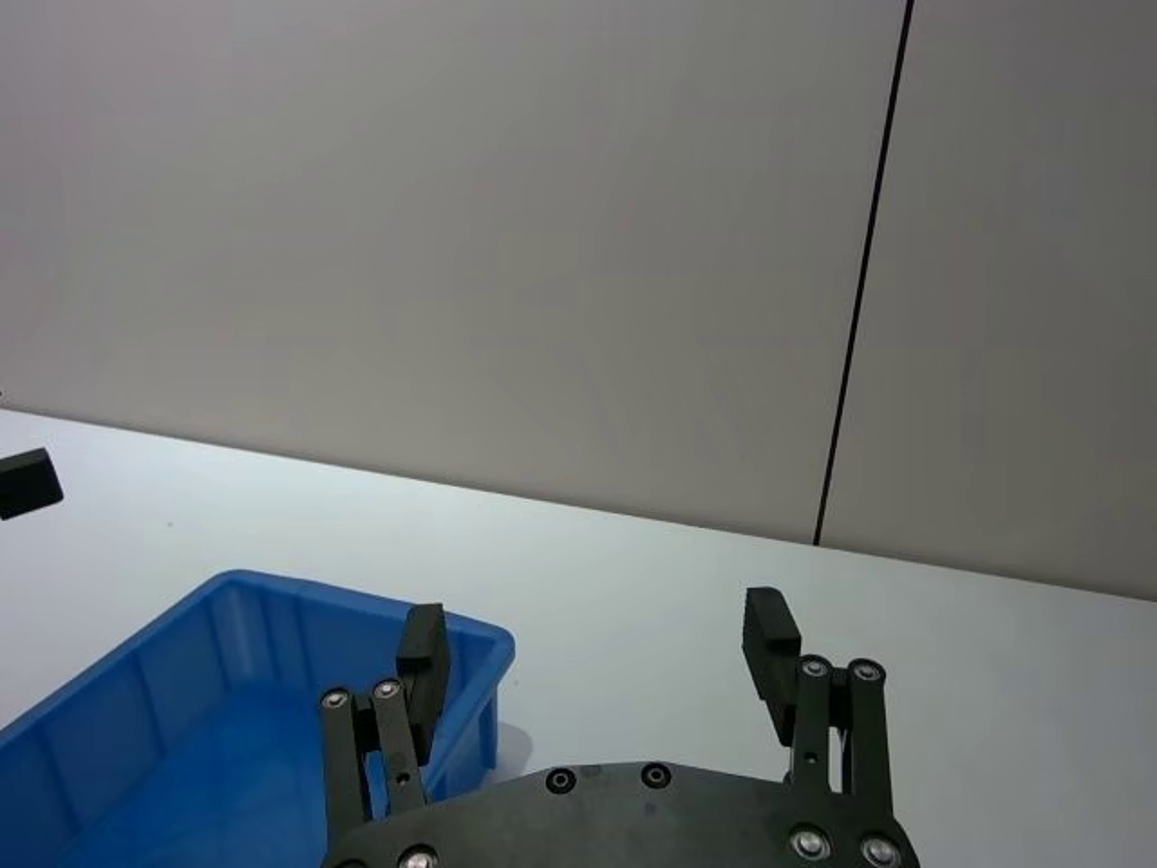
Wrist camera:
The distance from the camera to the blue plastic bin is 37.4 cm.
